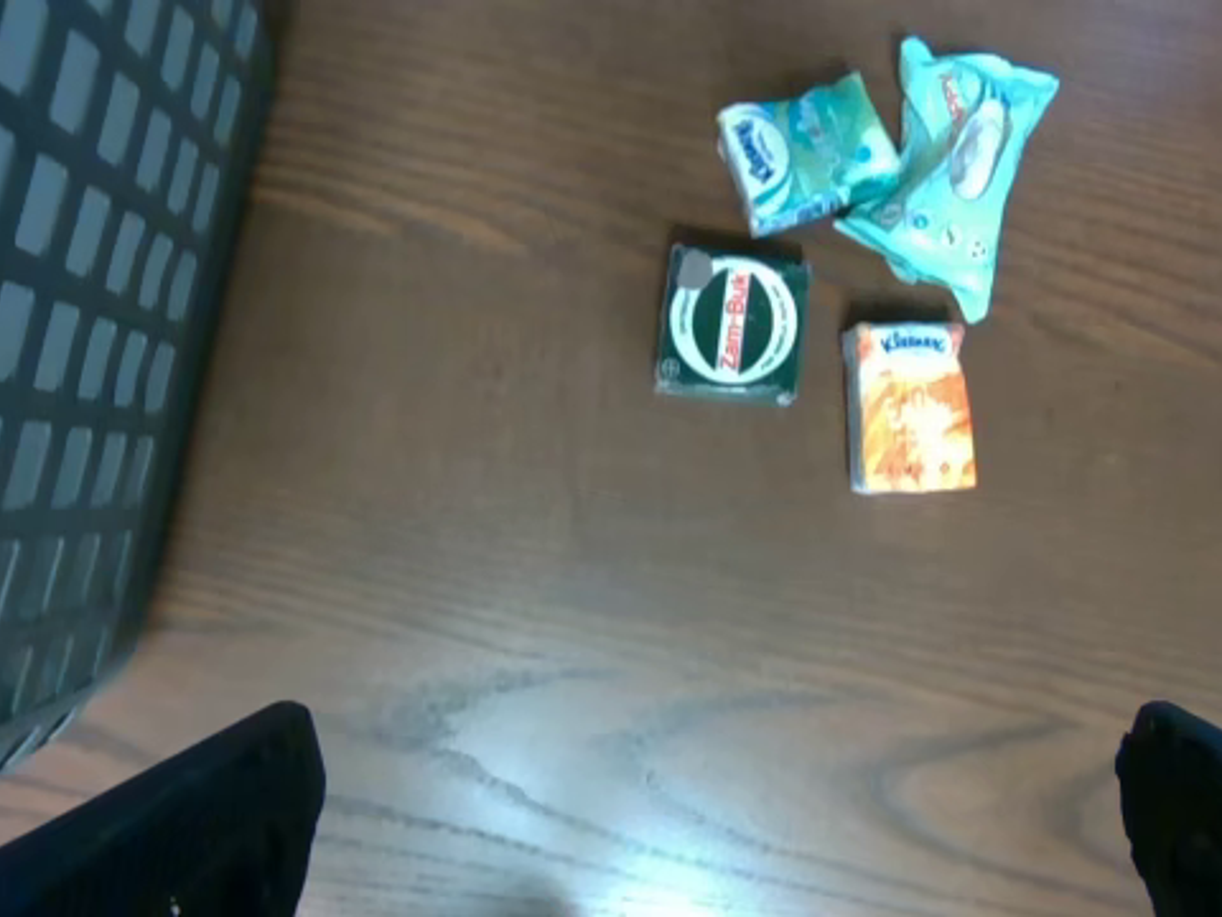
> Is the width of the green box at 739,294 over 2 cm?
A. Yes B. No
A
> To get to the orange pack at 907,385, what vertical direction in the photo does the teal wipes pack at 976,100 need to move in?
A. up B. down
B
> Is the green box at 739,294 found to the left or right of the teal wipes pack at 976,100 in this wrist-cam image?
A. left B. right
A
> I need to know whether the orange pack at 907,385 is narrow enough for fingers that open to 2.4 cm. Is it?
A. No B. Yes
A
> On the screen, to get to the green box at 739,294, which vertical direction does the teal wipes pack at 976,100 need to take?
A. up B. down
B
